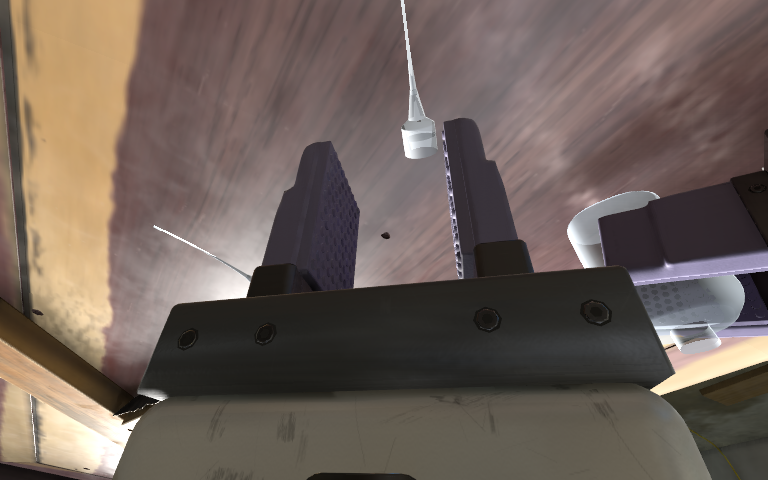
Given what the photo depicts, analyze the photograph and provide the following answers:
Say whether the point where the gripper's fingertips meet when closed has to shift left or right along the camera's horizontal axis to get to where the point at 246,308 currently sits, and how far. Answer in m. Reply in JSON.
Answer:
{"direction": "left", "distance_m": 0.034}

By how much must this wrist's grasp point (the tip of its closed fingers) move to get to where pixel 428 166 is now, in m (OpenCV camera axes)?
(0.020, -0.015, 0.062)

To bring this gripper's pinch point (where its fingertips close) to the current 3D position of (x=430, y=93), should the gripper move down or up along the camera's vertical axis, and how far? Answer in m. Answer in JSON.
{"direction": "up", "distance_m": 0.045}

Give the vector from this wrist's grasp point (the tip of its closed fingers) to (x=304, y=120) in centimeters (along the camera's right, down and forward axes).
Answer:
(-4.5, -3.7, 5.0)

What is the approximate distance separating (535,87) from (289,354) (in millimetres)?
159

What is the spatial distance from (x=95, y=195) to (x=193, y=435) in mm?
231

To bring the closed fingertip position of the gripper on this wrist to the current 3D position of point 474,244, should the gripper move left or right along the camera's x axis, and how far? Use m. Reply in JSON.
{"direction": "right", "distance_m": 0.017}

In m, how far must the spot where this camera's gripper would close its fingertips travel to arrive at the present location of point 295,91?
0.078

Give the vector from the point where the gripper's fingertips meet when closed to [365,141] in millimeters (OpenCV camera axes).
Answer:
(-14, -27, 55)

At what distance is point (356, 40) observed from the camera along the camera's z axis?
0.500 feet

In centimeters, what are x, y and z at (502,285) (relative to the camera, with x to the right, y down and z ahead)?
(2.2, 0.9, 6.5)

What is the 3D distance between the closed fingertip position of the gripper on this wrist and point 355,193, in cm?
8.0

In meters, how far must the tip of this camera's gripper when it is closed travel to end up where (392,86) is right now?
0.059

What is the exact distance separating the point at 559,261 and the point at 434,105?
0.450ft

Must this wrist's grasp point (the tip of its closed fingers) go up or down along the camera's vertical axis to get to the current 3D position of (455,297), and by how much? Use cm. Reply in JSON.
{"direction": "down", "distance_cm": 3.6}

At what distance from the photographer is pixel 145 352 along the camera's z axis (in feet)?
1.162

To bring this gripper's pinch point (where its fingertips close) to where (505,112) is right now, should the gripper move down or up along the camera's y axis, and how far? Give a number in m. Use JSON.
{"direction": "up", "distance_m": 0.037}

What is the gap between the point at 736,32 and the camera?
14.1 centimetres

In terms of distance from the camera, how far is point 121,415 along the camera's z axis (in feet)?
1.356

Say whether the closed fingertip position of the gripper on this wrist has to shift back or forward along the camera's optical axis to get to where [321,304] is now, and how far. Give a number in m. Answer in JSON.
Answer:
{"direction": "back", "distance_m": 0.058}
